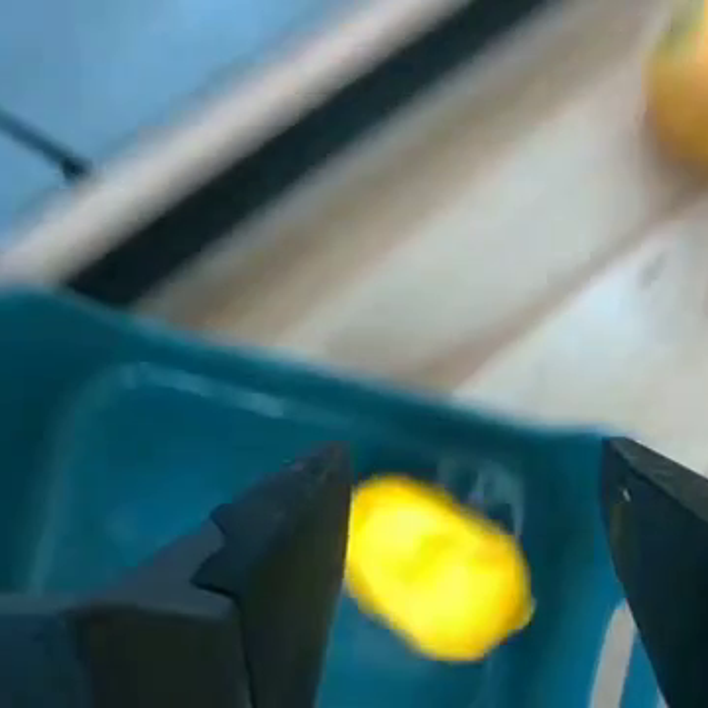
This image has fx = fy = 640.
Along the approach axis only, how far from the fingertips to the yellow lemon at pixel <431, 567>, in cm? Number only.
6.6
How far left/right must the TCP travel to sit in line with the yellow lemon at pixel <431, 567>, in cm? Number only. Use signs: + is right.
-0.8
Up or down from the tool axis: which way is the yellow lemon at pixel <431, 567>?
down
